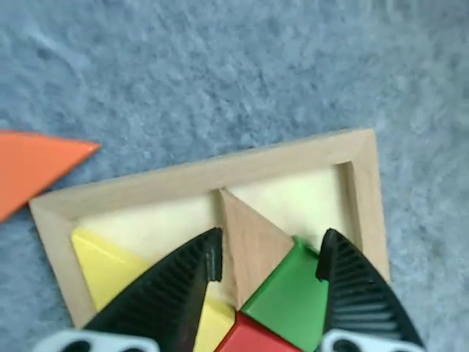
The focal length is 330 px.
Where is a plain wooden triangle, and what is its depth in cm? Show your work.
Pixel: (258, 243)
Opposite edges: (229, 249), (292, 240)
Span in the image = √((292 - 229)² + (249 - 240)²) = 64 px
Physical span ≈ 2.4 cm
Distance = focal length × physical span / span in the image = 330 × 2.4 / 64 = 12.4 cm
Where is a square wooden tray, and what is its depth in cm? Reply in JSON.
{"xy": [57, 210], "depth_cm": 11.4}
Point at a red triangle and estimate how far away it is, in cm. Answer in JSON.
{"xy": [34, 159], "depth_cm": 10.8}
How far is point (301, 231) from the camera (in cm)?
12.8
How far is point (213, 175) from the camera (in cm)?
11.5
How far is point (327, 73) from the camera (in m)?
0.118
